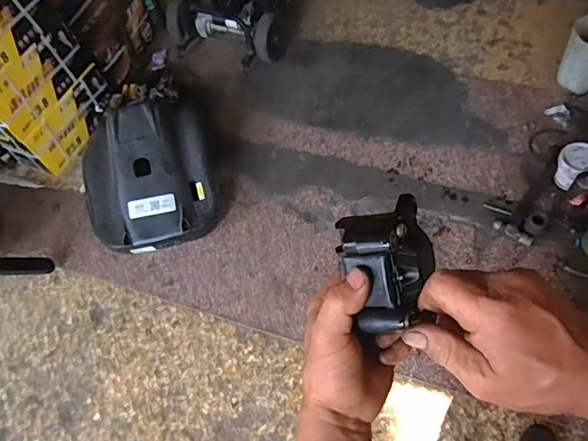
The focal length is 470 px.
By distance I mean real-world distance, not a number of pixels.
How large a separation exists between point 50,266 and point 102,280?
0.20 m

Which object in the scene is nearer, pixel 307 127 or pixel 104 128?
pixel 104 128

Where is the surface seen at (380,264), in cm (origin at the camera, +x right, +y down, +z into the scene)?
(6.0, 3.1, 32.4)

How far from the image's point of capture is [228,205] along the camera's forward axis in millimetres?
1589

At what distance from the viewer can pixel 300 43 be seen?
189.5 cm

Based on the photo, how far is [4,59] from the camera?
142.9cm

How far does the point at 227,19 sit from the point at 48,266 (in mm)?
1095

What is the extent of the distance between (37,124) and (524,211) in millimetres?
1577

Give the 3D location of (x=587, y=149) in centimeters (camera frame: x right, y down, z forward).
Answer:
(88.7, -21.5, 138.5)

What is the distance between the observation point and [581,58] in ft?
4.98

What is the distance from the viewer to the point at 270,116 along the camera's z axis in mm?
1762

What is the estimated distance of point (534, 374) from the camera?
27.0 cm

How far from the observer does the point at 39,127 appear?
1.59 meters

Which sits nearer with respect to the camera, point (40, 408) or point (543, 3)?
point (40, 408)

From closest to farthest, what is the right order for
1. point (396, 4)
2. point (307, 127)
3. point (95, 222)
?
1. point (95, 222)
2. point (307, 127)
3. point (396, 4)

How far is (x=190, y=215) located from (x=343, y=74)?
808 mm

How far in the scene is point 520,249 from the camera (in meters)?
1.36

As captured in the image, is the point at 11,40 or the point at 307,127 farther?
the point at 307,127

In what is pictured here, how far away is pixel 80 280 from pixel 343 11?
4.820 feet

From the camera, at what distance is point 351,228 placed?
1.092ft

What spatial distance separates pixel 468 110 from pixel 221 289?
1.06 meters

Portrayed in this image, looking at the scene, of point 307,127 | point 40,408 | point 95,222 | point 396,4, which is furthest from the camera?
point 396,4

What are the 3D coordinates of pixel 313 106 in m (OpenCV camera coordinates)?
(0.076, -0.425, 1.761)
